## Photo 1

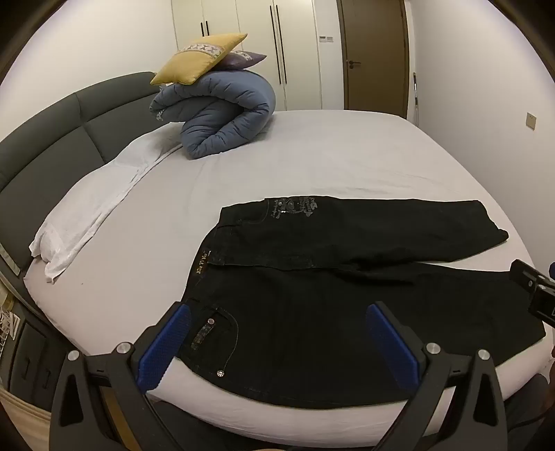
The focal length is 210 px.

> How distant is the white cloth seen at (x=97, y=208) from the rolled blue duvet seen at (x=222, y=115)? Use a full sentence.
The straight-line distance between the rolled blue duvet seen at (x=222, y=115) and the white cloth seen at (x=97, y=208) is 63.1 cm.
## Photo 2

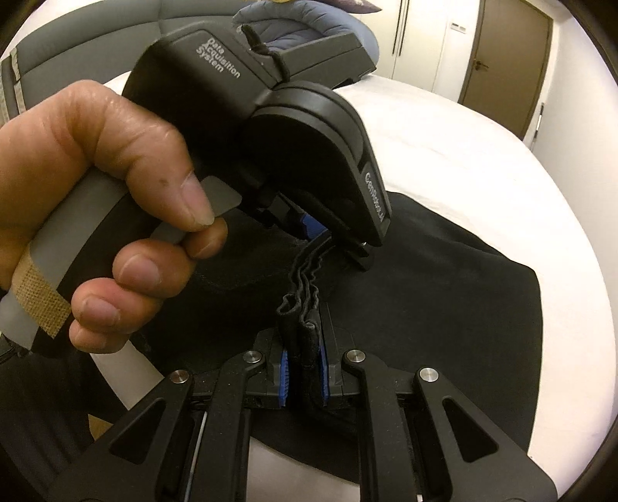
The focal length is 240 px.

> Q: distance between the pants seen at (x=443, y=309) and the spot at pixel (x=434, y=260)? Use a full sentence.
Taking depth into account, the pants seen at (x=443, y=309) and the spot at pixel (x=434, y=260) are 4.6 cm apart.
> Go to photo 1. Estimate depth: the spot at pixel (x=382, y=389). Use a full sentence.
The scene depth at the spot at pixel (x=382, y=389) is 16.9 cm.
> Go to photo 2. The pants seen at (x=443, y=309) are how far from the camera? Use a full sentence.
Looking through the camera, the pants seen at (x=443, y=309) are about 16.9 cm away.
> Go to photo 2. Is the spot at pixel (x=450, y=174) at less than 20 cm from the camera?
Nope
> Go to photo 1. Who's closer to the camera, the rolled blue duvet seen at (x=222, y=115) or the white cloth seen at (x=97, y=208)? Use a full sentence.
Between the rolled blue duvet seen at (x=222, y=115) and the white cloth seen at (x=97, y=208), the lens is nearest to the white cloth.
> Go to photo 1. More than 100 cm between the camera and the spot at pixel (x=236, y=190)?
Nope
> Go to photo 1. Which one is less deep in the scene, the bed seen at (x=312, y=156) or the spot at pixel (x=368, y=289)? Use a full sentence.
Depth-wise, of the bed seen at (x=312, y=156) and the spot at pixel (x=368, y=289), the nearer is the spot at pixel (x=368, y=289).
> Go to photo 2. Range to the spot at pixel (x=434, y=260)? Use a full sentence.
Relative to the camera, the spot at pixel (x=434, y=260) sits at a depth of 19.3 cm.
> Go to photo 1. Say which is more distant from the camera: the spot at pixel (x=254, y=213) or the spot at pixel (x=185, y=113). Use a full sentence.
For the spot at pixel (x=254, y=213) versus the spot at pixel (x=185, y=113), the deeper object is the spot at pixel (x=185, y=113).
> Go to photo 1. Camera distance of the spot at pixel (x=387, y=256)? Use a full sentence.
The spot at pixel (x=387, y=256) is at a depth of 30.0 cm.
